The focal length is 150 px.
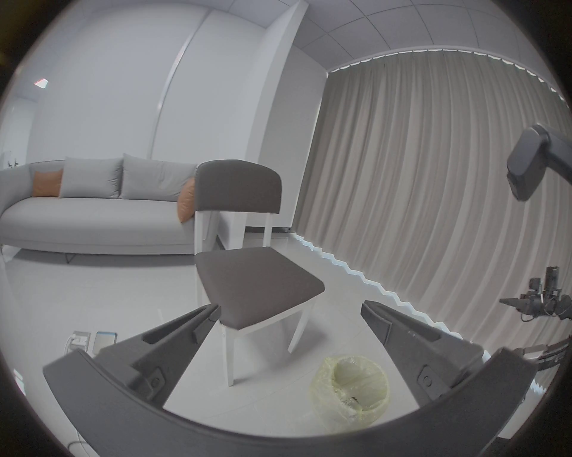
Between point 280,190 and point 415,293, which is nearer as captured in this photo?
point 280,190

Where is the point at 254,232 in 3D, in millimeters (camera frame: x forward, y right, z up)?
(2208, -465, -42)

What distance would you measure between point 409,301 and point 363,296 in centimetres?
49.0

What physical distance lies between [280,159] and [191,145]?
3.780 ft

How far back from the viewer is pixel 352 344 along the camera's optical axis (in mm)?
728

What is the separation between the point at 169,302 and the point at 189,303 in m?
0.120

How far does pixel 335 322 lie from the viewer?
891 millimetres

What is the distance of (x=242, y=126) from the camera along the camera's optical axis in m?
1.114

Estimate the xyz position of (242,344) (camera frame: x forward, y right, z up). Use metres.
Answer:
(0.626, -0.213, -0.563)

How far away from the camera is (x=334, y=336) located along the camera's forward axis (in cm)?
78.3

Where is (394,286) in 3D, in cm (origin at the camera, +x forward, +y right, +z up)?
(129.7, 107.9, -56.8)

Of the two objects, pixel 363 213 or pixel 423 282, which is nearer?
pixel 423 282

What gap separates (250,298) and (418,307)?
154.9 cm

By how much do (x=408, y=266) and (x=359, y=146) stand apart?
4.745 ft

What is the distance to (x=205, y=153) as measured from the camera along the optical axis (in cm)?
148.3

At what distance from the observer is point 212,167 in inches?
19.52

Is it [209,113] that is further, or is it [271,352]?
[209,113]

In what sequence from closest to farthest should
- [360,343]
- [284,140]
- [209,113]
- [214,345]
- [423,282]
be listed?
[214,345], [360,343], [423,282], [209,113], [284,140]

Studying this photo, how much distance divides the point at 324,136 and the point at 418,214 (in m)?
1.648

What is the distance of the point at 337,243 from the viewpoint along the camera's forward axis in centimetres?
188.6

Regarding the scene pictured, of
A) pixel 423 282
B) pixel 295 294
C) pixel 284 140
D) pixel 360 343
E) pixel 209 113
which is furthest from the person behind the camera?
pixel 284 140

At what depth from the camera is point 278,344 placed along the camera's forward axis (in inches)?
26.66

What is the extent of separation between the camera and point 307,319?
587 millimetres
